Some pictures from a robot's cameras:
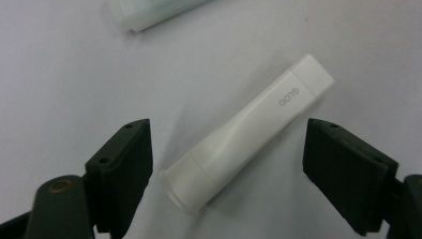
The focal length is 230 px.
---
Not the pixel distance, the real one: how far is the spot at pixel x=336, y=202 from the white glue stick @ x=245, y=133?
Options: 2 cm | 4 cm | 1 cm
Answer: 4 cm
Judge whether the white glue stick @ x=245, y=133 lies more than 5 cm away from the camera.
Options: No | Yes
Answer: Yes
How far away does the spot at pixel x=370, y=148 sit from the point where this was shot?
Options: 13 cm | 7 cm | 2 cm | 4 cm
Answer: 7 cm
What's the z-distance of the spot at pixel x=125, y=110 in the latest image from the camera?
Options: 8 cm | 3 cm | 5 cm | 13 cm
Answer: 13 cm
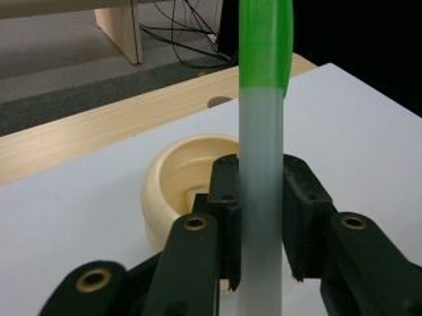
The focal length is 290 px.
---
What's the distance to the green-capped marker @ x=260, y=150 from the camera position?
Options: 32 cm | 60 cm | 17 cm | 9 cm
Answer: 9 cm
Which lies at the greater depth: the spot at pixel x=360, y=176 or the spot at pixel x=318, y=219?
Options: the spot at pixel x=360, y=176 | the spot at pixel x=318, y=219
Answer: the spot at pixel x=360, y=176
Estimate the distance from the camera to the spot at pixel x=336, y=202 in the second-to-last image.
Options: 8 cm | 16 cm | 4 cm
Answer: 8 cm
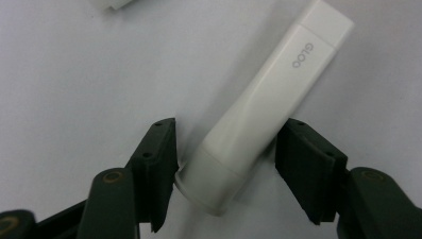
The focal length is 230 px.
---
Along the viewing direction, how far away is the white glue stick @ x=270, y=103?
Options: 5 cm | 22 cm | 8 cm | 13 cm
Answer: 8 cm
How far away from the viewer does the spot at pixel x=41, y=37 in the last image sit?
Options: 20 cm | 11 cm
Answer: 11 cm
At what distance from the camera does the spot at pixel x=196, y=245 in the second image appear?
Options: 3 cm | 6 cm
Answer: 6 cm
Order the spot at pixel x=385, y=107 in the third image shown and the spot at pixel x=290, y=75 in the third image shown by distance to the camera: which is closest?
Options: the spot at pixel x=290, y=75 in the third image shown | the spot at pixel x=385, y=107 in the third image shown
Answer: the spot at pixel x=290, y=75 in the third image shown
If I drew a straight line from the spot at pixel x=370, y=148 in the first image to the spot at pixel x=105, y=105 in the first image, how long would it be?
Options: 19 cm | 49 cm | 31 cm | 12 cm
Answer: 12 cm
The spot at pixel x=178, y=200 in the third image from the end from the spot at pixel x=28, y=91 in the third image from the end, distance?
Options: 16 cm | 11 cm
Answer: 11 cm
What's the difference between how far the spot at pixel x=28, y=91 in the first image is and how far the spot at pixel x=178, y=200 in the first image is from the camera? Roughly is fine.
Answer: 3 cm.
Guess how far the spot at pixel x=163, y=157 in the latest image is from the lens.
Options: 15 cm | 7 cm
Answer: 7 cm
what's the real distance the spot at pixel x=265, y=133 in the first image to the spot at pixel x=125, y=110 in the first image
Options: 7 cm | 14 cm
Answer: 7 cm
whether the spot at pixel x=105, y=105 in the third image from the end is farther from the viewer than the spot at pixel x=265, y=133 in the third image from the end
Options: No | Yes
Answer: Yes
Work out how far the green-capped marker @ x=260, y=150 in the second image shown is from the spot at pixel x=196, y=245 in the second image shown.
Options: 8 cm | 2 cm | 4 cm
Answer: 4 cm
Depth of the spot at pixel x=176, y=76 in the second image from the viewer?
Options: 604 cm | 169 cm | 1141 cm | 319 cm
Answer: 169 cm
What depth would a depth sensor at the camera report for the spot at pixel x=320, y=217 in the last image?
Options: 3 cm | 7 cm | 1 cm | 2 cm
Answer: 7 cm
